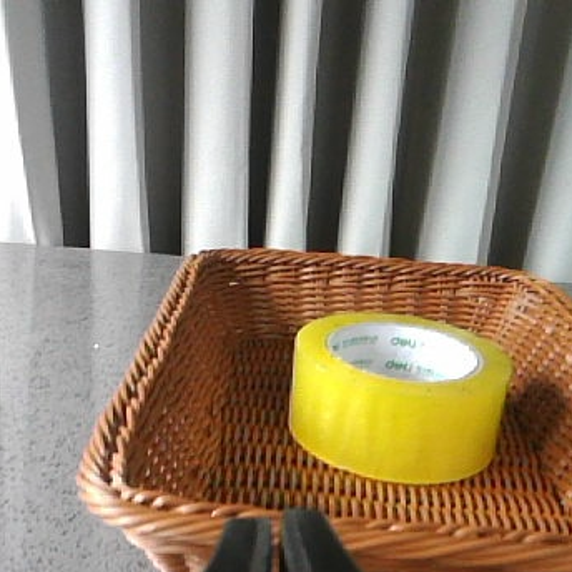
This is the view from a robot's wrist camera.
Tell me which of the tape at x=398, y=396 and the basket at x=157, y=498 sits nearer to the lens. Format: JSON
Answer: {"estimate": "basket"}
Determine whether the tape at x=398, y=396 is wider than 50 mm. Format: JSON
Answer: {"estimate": true}
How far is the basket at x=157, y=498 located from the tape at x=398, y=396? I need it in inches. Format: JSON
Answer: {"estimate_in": 5.9}
